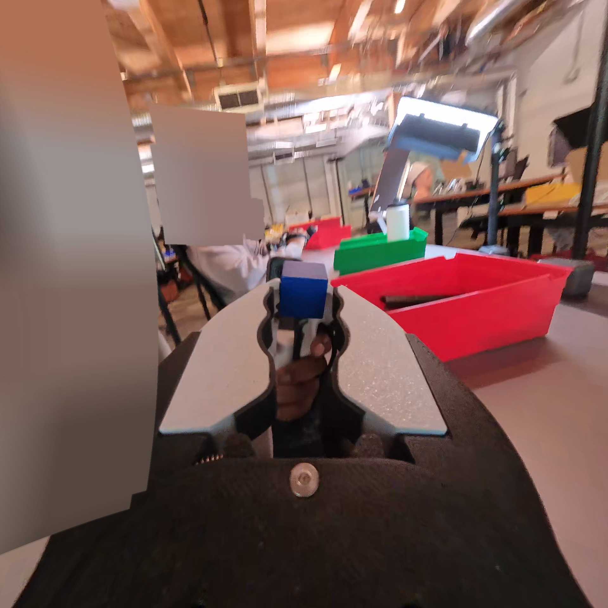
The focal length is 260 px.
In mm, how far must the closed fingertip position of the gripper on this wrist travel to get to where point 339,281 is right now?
373

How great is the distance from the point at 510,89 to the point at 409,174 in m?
3.47

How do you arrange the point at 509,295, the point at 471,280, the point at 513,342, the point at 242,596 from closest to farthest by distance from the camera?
the point at 242,596 < the point at 509,295 < the point at 513,342 < the point at 471,280

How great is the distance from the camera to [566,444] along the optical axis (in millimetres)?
229

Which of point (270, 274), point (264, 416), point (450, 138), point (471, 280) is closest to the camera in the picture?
point (264, 416)

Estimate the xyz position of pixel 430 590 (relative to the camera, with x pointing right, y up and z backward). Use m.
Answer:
(0.019, -0.043, -0.038)

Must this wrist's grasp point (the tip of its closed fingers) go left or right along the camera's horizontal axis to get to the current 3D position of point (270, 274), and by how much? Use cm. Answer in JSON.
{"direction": "left", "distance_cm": 3.9}

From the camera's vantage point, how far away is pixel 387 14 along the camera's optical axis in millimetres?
3743

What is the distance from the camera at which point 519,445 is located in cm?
23.6

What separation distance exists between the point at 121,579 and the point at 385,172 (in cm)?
148.7

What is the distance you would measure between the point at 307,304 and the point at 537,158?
242.43 inches

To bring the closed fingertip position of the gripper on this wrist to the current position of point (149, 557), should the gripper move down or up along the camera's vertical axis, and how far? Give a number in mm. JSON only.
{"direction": "down", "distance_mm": 48}

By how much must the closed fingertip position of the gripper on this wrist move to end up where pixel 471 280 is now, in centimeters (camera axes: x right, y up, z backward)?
(33.3, 3.9, -36.3)

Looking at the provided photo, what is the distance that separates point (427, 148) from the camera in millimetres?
815

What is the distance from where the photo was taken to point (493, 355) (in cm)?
36.2

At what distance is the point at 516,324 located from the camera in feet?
1.18

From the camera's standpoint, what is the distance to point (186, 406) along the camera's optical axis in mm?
68

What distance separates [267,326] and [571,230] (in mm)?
3036

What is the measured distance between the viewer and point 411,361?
0.08m

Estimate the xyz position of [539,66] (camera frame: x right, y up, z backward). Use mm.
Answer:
(3718, 3748, -4023)

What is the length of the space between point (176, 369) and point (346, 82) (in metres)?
5.52

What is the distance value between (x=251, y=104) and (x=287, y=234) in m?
3.80

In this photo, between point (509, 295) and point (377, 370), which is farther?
point (509, 295)

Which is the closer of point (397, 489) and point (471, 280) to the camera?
point (397, 489)

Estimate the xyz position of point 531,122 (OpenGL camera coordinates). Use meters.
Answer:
(3.822, 3.056, -4.285)

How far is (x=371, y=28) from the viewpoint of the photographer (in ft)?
12.85
